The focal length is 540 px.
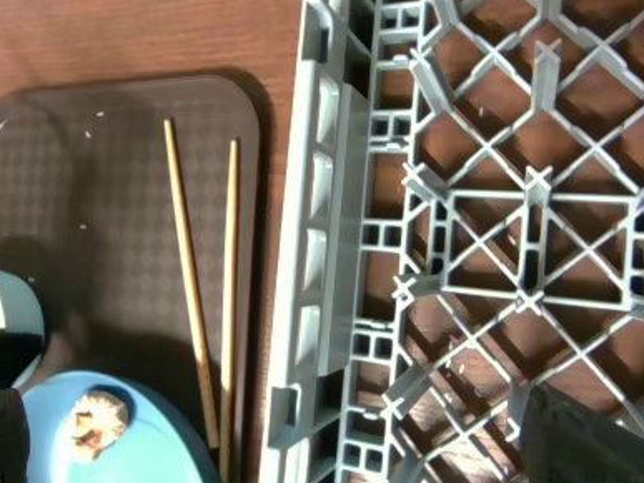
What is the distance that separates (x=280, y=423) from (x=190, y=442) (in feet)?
0.377

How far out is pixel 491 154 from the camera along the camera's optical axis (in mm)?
302

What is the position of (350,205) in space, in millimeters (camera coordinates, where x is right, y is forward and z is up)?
(16, 312, 21)

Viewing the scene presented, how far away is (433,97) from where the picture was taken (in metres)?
0.297

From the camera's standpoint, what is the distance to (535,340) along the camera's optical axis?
0.305m

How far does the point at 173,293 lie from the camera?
0.387 meters

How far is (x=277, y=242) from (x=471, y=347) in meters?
0.138

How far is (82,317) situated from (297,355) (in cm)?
23.3

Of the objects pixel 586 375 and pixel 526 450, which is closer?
pixel 526 450

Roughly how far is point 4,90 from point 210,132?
22.9 centimetres

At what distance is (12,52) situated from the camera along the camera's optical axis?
462mm

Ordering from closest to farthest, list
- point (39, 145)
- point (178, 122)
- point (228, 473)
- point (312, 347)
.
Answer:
point (312, 347) → point (228, 473) → point (178, 122) → point (39, 145)

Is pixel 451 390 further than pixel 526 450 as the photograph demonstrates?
Yes

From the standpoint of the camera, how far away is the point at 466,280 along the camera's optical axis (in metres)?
0.315

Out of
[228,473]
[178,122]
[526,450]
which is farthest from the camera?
[178,122]

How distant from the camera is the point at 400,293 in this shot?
0.265 meters

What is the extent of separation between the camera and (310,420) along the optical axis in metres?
0.286

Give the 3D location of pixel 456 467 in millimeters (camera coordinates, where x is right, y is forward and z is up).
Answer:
(77, 317, -129)

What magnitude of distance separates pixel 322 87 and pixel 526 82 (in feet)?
0.377

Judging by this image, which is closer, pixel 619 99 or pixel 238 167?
pixel 619 99

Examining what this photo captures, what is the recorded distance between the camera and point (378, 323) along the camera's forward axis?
32.4 cm

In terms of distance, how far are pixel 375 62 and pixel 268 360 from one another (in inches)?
8.00

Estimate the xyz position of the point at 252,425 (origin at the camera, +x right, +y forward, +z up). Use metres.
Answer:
(-0.047, 0.362, -0.124)
